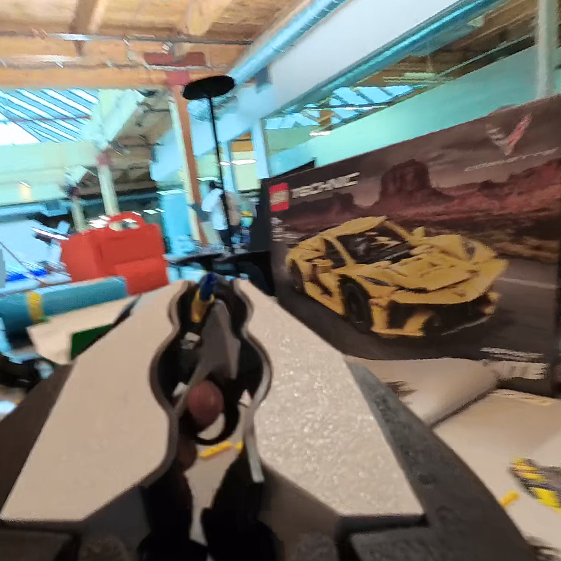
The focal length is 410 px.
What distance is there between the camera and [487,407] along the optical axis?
402mm

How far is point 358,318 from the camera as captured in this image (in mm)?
569

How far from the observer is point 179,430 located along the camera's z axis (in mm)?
191

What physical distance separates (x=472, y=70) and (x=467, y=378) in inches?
185.75

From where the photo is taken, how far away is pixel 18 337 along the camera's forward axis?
1044 mm

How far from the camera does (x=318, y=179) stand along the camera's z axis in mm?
591

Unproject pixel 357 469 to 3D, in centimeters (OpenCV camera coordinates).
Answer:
(1.3, 3.3, 7.0)

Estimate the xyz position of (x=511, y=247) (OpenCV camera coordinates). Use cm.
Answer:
(20.8, -2.5, 42.7)

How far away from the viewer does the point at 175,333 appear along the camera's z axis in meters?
0.102

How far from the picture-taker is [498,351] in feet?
1.457

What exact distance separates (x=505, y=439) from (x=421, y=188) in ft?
0.863

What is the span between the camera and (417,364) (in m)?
0.487

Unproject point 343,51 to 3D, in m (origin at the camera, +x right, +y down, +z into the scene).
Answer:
(0.602, -2.380, 4.858)

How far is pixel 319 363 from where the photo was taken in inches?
3.79
